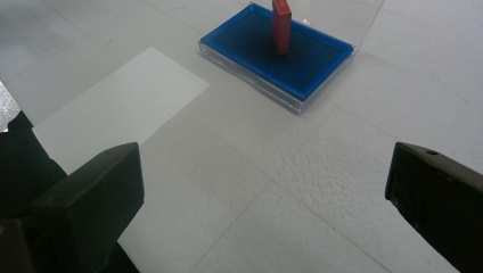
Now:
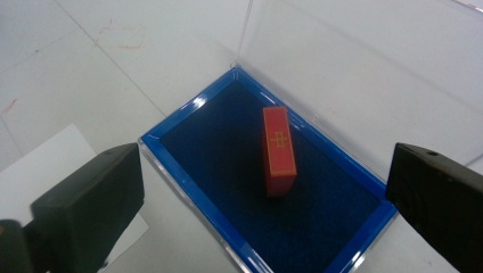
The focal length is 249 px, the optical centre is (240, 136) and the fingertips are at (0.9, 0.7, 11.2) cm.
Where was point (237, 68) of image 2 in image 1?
[252, 4]
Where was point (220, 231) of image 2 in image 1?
[254, 71]
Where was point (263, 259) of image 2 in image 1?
[280, 79]
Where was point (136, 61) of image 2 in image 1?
[185, 14]
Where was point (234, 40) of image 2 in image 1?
out of view
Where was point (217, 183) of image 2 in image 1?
[248, 53]
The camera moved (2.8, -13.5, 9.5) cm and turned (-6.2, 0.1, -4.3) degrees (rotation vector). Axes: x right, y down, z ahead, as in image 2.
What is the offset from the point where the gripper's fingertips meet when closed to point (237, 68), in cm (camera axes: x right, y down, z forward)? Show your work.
Same point in image 1: (252, 4)
Lens distortion: small
With the camera's turn undone = (252, 4) rotated by (6.2, -0.1, 4.3) degrees = (264, -31)
Shift in y = -31 - 68 = -99 px
Pixels from centre = -31 - 136 = -167 px
Depth = (focal length * move down - pixels from centre * move ahead) / shift = (249 * (-13.5) - (-167) * 9.5) / (-99) = (-3361.5 - (-1586.5)) / (-99) = -1775 / (-99) = 17.9 cm
Right of the camera = (x - centre x) * depth / focal length = (237 - 240) * 17.9 / 249 = -0.2 cm
Down from the camera = (y - centre y) * depth / focal length = (68 - 136) * 17.9 / 249 = -4.9 cm
Offset = (right, down, depth) - fingertips = (-0.2, -4.9, 17.9) - (0.9, 0.7, 11.2) = (-1.1, -5.6, 6.7) cm
Would closing now pinch that exact spot? no
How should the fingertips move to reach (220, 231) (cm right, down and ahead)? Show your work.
Same point in image 1: (254, 71)
Lens distortion: small
With the camera's turn undone = (254, 71) rotated by (6.2, -0.1, 4.3) degrees = (260, 43)
Shift in y = 43 - 231 = -188 px
Pixels from centre = 43 - 136 = -93 px
Depth = (focal length * move down - pixels from centre * move ahead) / shift = (249 * (-13.5) - (-93) * 9.5) / (-188) = (-3361.5 - (-883.5)) / (-188) = -2478 / (-188) = 13.2 cm
Right of the camera = (x - centre x) * depth / focal length = (220 - 240) * 13.2 / 249 = -1.1 cm
Down from the camera = (y - centre y) * depth / focal length = (231 - 136) * 13.2 / 249 = 5.0 cm
Offset = (right, down, depth) - fingertips = (-1.1, 5.0, 13.2) - (0.9, 0.7, 11.2) = (-2.0, 4.3, 2.0) cm
Would closing now pinch that exact spot? no
